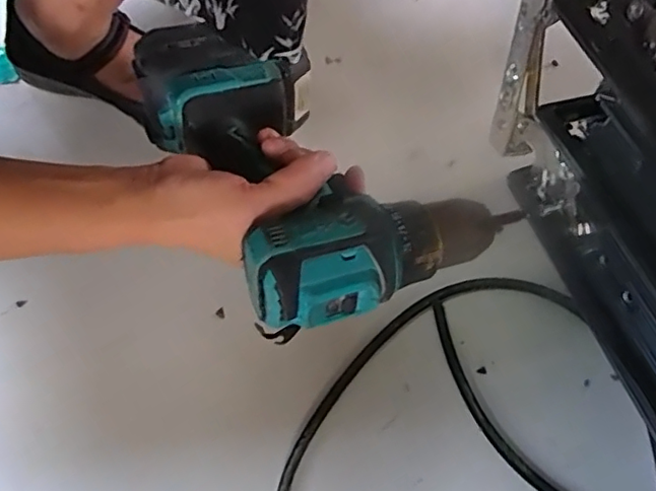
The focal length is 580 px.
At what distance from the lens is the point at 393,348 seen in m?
0.436

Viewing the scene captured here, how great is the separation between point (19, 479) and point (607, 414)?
40.7cm

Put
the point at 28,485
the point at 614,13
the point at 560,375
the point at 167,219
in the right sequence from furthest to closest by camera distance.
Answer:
the point at 560,375 > the point at 28,485 > the point at 167,219 > the point at 614,13

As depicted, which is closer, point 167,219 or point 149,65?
point 167,219

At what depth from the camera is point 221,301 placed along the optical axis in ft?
1.477

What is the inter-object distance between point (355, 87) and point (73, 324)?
33.1cm

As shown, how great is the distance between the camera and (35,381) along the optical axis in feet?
1.390

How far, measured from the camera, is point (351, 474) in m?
0.389

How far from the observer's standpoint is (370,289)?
29.5 centimetres

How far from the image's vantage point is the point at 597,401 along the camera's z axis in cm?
42.2

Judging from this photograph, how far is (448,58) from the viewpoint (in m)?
0.613

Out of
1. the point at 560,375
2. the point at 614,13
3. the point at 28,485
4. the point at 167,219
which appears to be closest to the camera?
the point at 614,13

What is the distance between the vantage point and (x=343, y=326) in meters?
0.438

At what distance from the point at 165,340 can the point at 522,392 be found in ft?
0.874

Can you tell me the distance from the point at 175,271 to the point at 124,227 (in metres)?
0.149

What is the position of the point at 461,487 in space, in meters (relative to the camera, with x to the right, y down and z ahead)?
(0.089, 0.162, 0.390)

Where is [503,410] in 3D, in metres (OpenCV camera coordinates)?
(0.125, 0.117, 0.415)

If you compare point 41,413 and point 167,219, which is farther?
point 41,413

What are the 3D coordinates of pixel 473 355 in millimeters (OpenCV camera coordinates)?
(108, 82, 434)

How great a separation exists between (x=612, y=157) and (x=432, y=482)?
236 millimetres

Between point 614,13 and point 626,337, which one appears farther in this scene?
point 626,337

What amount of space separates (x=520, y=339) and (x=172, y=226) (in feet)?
0.903

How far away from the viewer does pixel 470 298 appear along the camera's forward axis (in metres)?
0.452
